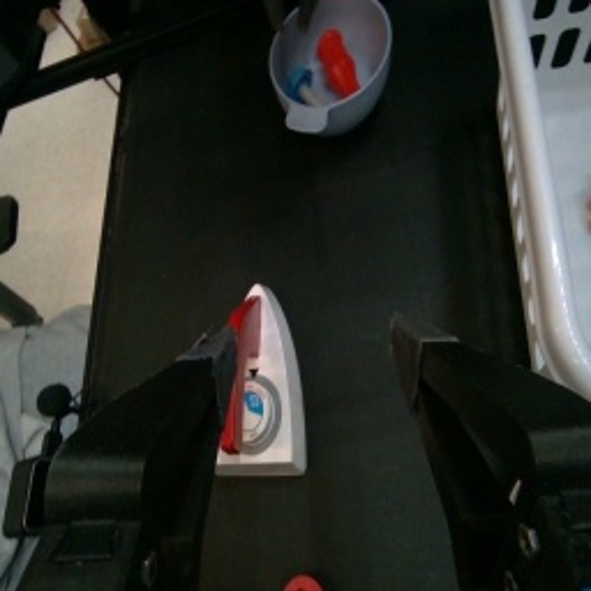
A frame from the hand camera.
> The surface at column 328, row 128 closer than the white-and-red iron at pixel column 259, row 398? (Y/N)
N
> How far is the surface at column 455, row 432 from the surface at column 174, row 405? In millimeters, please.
86 mm
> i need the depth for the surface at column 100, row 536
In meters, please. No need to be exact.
0.07 m
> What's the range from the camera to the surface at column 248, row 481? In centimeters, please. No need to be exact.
28 cm
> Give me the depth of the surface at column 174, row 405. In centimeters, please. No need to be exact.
9 cm
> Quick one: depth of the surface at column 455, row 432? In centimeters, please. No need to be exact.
11 cm
